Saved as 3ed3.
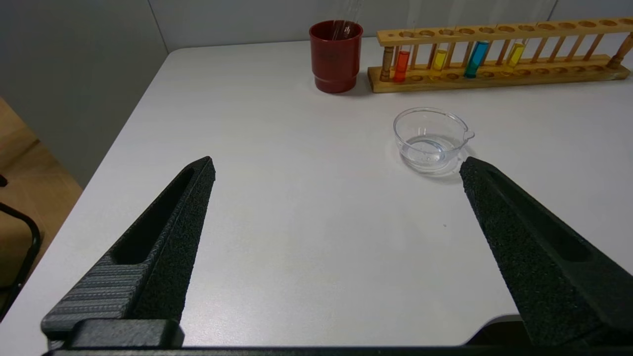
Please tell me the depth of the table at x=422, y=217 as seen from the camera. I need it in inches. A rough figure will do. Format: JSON {"estimate_in": 13}
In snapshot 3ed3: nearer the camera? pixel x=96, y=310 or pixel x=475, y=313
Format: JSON {"estimate": "pixel x=96, y=310"}
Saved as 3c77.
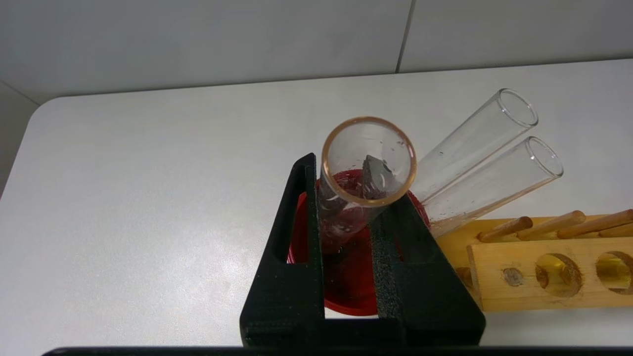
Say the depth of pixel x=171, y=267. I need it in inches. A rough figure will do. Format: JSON {"estimate_in": 11}
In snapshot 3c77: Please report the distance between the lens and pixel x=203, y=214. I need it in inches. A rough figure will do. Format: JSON {"estimate_in": 11}
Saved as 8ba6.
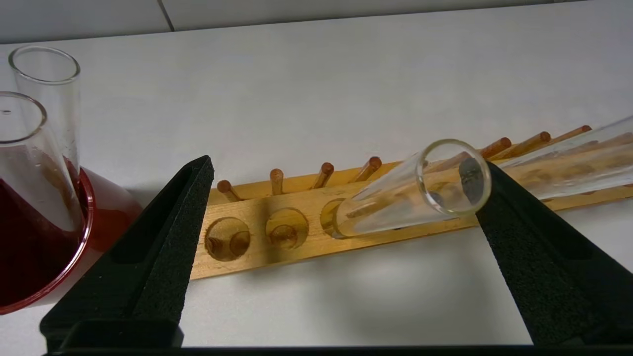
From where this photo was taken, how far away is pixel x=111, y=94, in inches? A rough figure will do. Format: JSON {"estimate_in": 11}
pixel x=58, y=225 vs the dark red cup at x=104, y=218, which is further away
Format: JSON {"estimate": "dark red cup at x=104, y=218"}
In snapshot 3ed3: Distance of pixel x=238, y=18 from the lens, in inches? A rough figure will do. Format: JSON {"estimate_in": 25}
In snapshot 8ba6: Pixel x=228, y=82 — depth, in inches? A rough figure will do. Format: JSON {"estimate_in": 11}
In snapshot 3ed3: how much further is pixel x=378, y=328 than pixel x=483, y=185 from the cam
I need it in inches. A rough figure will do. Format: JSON {"estimate_in": 6}
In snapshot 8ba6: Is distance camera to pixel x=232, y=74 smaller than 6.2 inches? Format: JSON {"estimate": false}
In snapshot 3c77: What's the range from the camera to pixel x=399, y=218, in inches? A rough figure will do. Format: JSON {"estimate_in": 4}
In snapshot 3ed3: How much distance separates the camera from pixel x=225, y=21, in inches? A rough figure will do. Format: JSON {"estimate_in": 25}
